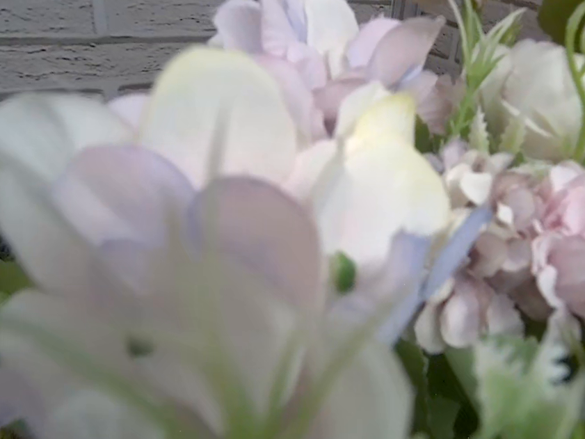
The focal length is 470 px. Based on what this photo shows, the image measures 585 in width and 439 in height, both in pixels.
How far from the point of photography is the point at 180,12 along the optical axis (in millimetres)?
554

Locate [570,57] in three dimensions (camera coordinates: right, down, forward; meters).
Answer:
(0.073, -0.040, 0.112)

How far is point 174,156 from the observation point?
86 millimetres

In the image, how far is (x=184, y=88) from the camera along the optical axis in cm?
9.2

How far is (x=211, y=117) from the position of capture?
0.089 metres

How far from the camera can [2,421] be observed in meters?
0.078

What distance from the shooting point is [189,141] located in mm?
88

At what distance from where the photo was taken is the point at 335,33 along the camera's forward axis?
135 millimetres

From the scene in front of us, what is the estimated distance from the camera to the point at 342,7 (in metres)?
0.143

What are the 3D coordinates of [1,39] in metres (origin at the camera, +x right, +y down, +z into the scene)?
(-0.253, -0.152, 0.488)

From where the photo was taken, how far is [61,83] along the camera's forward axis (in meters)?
0.528
